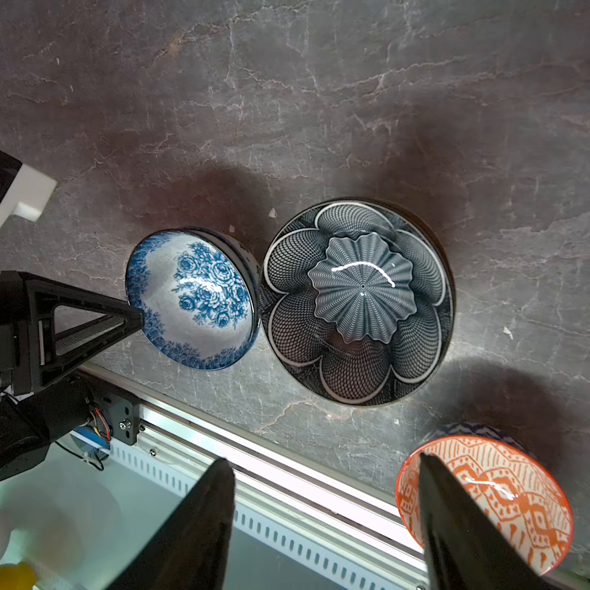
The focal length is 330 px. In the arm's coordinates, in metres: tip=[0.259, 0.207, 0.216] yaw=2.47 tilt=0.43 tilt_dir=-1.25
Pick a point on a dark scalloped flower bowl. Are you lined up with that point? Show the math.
Dark scalloped flower bowl: pixel (358, 310)
Going straight down, the gripper lands at: (397, 324)
Gap right in the image ≈ -0.029 m
Gap up in the image ≈ 0.004 m
Image right, in the arm's axes = (cos(yaw), sin(yaw)) = (cos(2.47), sin(2.47)) = (-0.783, 0.622)
Image up, in the arm's axes = (-sin(yaw), cos(yaw)) = (-0.622, -0.783)
Move = gap right * image right + gap up * image up = -0.029 * (-0.783, 0.622) + 0.004 * (-0.622, -0.783) = (0.020, -0.021) m
Goal = tip + move = (0.259, 0.207) + (0.020, -0.021) = (0.279, 0.186) m
Length of the move = sqrt(0.020^2 + (-0.021)^2) = 0.029 m
Lined up (within 0.02 m)? 0.029 >= 0.02, so no
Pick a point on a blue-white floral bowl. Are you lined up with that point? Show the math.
Blue-white floral bowl: pixel (191, 281)
Going straight down, the gripper lands at: (397, 324)
Gap right in the image ≈ -0.182 m
Gap up in the image ≈ 0.010 m
Image right, in the arm's axes = (cos(yaw), sin(yaw)) = (cos(2.47), sin(2.47)) = (-0.783, 0.622)
Image up, in the arm's axes = (-sin(yaw), cos(yaw)) = (-0.622, -0.783)
Move = gap right * image right + gap up * image up = -0.182 * (-0.783, 0.622) + 0.010 * (-0.622, -0.783) = (0.136, -0.121) m
Goal = tip + move = (0.259, 0.207) + (0.136, -0.121) = (0.395, 0.086) m
Length of the move = sqrt(0.136^2 + (-0.121)^2) = 0.182 m
Lined up (within 0.02 m)? 0.182 >= 0.02, so no
